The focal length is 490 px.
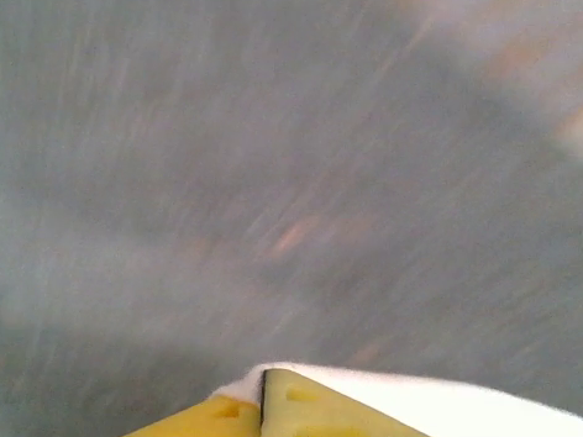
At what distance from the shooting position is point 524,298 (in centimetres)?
52.0

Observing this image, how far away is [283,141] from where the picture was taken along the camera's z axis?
383mm

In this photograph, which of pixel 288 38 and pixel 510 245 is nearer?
pixel 288 38

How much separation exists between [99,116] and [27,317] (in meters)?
0.131

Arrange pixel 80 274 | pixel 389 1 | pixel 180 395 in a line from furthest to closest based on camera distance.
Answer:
pixel 389 1 > pixel 180 395 > pixel 80 274

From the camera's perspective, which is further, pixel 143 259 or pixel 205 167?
pixel 205 167

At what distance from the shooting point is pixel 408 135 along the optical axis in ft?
1.524

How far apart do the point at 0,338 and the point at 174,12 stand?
24.7cm

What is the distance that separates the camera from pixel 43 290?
268mm

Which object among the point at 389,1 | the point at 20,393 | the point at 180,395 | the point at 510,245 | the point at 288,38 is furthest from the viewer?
the point at 510,245

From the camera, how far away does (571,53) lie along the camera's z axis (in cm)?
51.3

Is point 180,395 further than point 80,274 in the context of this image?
Yes

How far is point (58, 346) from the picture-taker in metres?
0.268

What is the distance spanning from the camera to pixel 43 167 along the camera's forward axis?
0.918 feet

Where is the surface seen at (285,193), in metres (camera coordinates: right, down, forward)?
(-0.005, -0.019, 0.375)

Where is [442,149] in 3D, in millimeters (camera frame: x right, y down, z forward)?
(148, -67, 489)

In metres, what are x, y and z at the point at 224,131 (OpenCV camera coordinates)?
(-0.050, -0.064, 0.354)

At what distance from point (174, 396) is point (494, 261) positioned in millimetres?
351

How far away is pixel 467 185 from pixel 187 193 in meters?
0.301

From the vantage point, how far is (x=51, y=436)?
258 mm

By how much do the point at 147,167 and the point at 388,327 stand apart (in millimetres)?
234

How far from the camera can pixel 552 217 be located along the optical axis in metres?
0.578

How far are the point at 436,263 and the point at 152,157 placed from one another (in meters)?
0.275
